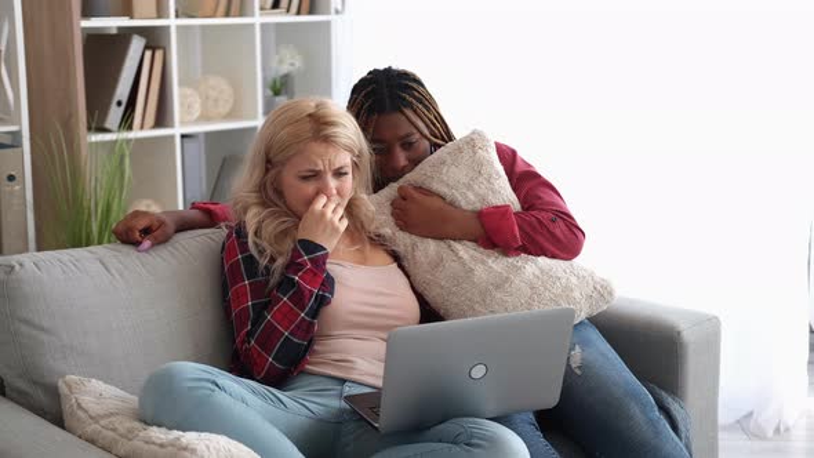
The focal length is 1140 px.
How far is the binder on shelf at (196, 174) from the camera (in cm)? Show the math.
Endpoints: (191, 134), (196, 201)
Physical size ≈ 22.1 cm
Apparent size = √((196 − 191)² + (201 − 134)²) = 67 px
Distance = focal length × physical size / apparent size = 1140 × 22.1 / 67 = 376.0 cm
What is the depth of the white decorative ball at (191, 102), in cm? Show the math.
Endpoints: (188, 86), (189, 122)
Physical size ≈ 11.5 cm
Apparent size = √((189 − 188)² + (122 − 86)²) = 36 px
Distance = focal length × physical size / apparent size = 1140 × 11.5 / 36 = 364.2 cm
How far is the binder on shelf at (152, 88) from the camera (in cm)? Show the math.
Endpoints: (161, 48), (148, 129)
Physical size ≈ 25.0 cm
Apparent size = √((161 − 148)² + (129 − 48)²) = 82 px
Distance = focal length × physical size / apparent size = 1140 × 25.0 / 82 = 347.6 cm
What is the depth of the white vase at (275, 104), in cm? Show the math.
Endpoints: (264, 113), (288, 97)
Physical size ≈ 10.3 cm
Apparent size = √((288 − 264)² + (113 − 97)²) = 29 px
Distance = focal length × physical size / apparent size = 1140 × 10.3 / 29 = 404.9 cm
